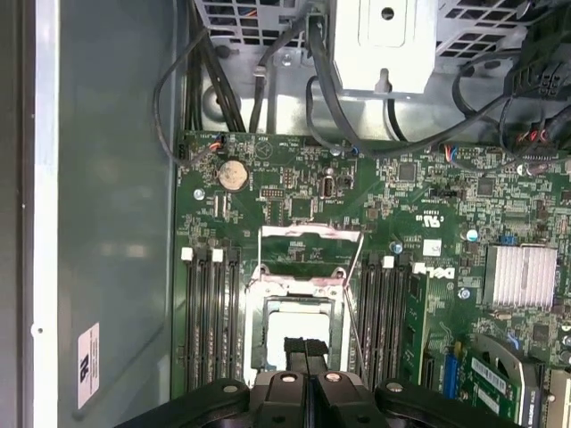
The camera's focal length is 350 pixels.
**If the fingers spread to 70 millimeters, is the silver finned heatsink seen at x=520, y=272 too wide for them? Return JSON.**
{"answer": false}

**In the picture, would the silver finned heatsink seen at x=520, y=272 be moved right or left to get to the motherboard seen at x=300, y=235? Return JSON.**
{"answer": "left"}

